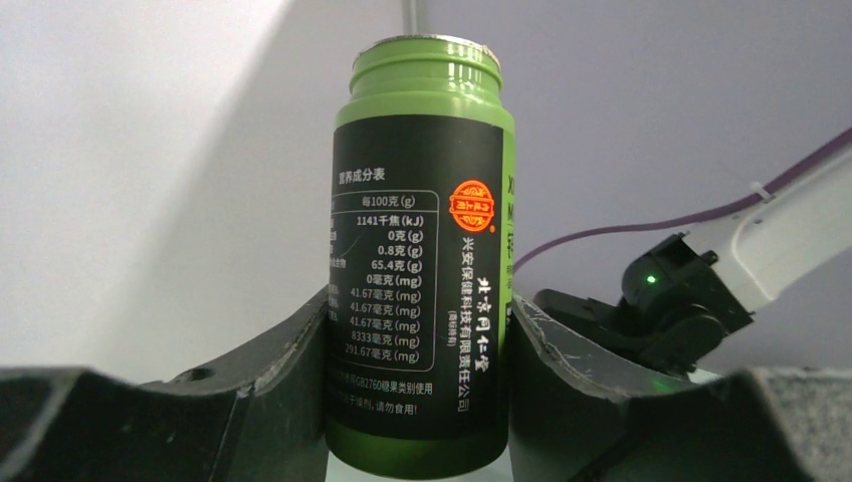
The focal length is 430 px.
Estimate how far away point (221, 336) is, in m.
0.69
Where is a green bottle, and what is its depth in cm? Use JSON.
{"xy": [424, 135], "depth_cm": 9.7}
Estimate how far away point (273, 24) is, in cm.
69.5
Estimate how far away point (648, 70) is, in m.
0.67
